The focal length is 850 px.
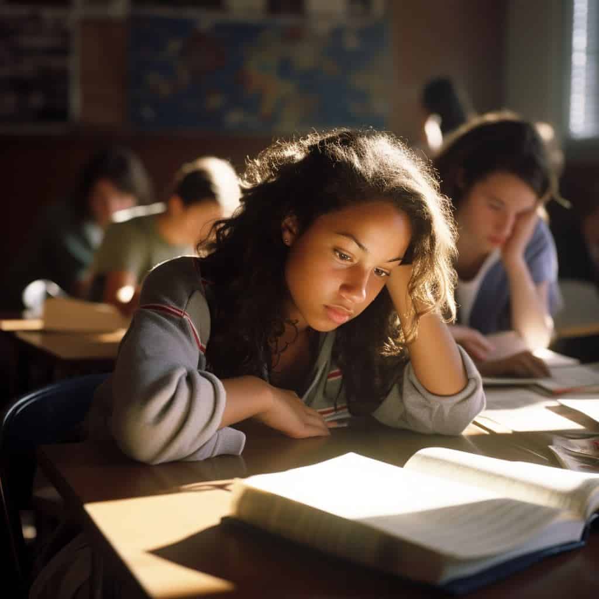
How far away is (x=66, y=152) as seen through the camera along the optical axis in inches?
183

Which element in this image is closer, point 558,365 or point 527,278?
point 558,365

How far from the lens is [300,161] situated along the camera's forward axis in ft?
4.40

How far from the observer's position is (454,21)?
5.05 m

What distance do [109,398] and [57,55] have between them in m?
3.76

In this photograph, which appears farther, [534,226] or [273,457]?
[534,226]

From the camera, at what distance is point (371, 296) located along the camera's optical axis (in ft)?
4.13

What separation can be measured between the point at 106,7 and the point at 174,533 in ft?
14.0

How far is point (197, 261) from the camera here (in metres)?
1.30

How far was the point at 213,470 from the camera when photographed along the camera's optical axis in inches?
40.1

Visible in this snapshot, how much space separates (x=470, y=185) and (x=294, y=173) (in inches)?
36.2

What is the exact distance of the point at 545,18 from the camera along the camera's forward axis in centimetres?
468

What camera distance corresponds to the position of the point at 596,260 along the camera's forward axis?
3855 mm

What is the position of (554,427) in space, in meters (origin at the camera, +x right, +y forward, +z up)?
(0.39, 1.29, -0.19)

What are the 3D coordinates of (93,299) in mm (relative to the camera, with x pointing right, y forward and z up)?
(-782, 3215, -1)

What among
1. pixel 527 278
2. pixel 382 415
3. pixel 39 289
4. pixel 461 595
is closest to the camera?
pixel 461 595

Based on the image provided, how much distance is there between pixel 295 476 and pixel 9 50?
427cm

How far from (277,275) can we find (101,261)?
2024 millimetres

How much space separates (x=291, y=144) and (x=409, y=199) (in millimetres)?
279

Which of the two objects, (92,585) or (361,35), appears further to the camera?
(361,35)

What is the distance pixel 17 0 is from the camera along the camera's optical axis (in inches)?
177

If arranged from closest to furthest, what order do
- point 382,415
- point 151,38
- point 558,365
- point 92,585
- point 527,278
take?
1. point 92,585
2. point 382,415
3. point 558,365
4. point 527,278
5. point 151,38

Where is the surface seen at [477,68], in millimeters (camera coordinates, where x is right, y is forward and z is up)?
(1071, 5098, 1392)
